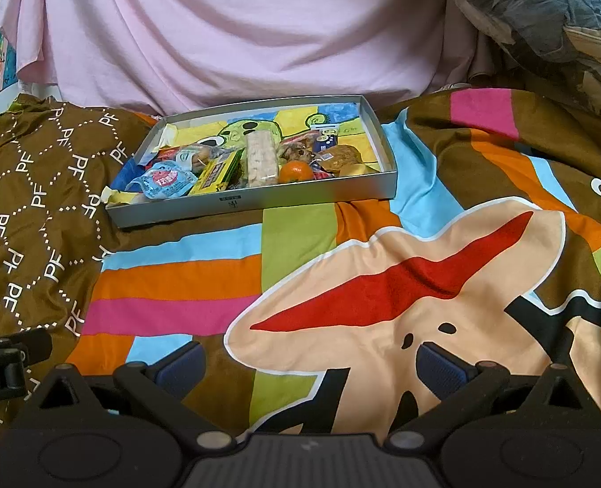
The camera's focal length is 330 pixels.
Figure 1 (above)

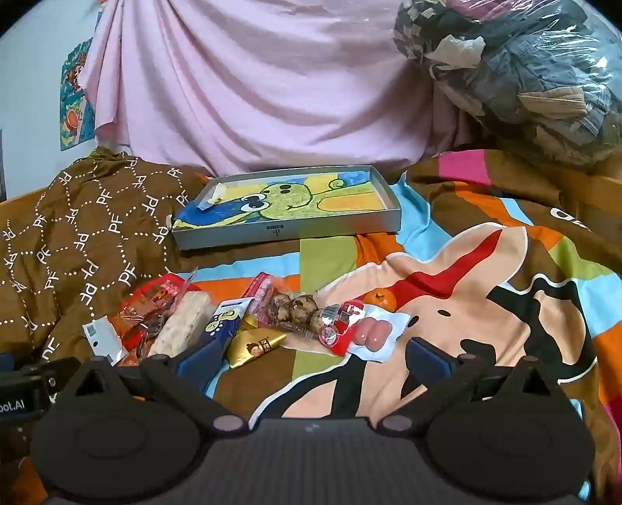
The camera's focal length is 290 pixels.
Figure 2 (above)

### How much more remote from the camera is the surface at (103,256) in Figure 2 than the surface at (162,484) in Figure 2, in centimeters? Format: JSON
{"estimate_cm": 32.6}

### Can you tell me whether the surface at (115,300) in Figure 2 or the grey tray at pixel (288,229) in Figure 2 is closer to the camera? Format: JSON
{"estimate": "surface at (115,300) in Figure 2"}

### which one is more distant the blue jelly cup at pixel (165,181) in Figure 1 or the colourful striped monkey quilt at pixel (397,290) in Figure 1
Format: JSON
{"estimate": "blue jelly cup"}

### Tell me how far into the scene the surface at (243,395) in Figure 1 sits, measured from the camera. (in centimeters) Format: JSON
{"estimate_cm": 21.6}

